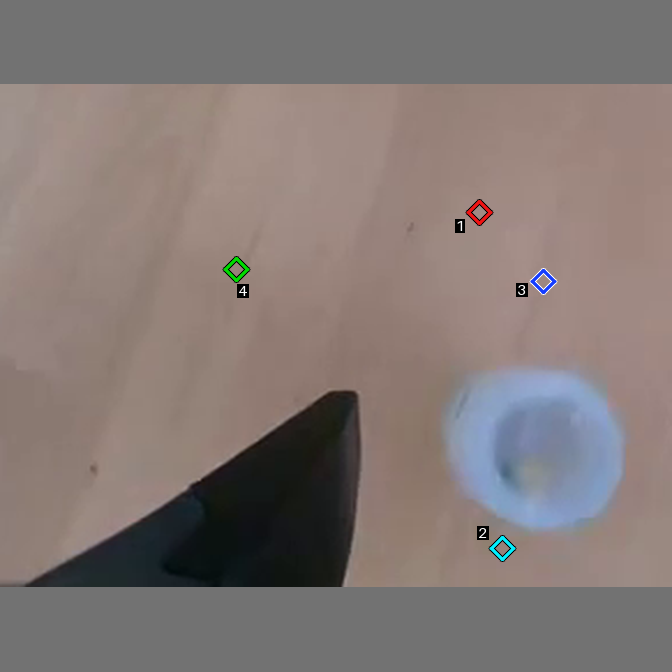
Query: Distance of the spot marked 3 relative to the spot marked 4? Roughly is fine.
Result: It's about 84 millimeters.
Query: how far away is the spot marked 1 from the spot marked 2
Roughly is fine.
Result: About 92 millimeters, straight-line.
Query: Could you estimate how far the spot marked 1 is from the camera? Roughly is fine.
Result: That's 206 millimeters.
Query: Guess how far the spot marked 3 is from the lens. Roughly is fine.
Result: Looks like 203 millimeters.
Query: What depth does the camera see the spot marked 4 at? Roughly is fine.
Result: Looks like 211 millimeters.
